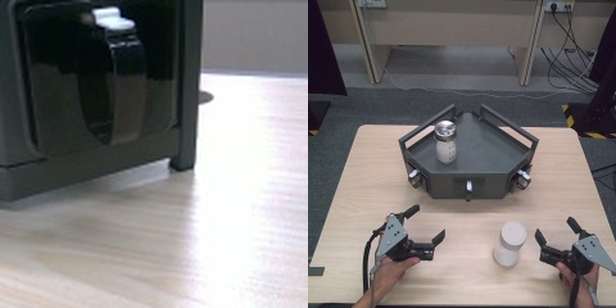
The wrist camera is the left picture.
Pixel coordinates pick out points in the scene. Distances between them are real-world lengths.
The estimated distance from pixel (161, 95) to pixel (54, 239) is 7 cm.
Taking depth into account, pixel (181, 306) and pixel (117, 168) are 8 cm apart.
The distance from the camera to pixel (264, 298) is 16 cm.
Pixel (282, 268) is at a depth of 18 cm.
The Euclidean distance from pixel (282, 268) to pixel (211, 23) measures 176 cm.
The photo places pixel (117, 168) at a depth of 22 cm.
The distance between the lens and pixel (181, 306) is 16 cm.
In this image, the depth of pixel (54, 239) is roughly 18 cm.
